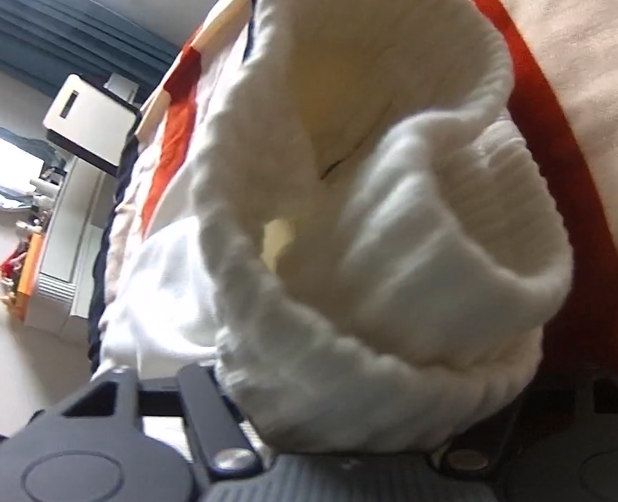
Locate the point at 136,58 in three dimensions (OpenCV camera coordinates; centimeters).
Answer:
(-91.9, -98.8, 177.1)

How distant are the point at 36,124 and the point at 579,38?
2.596 m

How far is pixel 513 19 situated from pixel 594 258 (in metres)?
0.183

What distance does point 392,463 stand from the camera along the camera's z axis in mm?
59

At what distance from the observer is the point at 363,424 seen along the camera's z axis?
2.53 inches

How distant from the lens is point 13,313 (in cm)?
143.8

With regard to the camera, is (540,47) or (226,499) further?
(540,47)

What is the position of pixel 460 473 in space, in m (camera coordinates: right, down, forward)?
(0.024, 0.036, 0.054)

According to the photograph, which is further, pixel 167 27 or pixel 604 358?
pixel 167 27

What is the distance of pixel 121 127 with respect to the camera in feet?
5.096

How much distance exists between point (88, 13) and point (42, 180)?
91.6 centimetres

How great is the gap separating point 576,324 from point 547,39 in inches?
6.93

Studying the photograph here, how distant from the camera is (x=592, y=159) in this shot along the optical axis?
6.00 inches

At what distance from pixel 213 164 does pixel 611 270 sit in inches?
6.24

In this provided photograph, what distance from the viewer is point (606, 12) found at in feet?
0.521

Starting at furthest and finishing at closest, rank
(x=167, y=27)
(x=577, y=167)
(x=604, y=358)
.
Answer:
(x=167, y=27)
(x=577, y=167)
(x=604, y=358)

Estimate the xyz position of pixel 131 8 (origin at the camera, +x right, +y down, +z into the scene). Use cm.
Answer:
(-95.3, -123.4, 164.0)

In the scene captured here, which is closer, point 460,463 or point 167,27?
point 460,463

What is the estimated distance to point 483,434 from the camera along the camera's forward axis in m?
0.062

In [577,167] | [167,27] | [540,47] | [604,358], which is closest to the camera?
[604,358]

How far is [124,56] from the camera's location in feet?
5.744

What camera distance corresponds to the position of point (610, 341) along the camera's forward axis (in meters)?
0.125

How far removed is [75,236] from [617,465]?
5.420ft
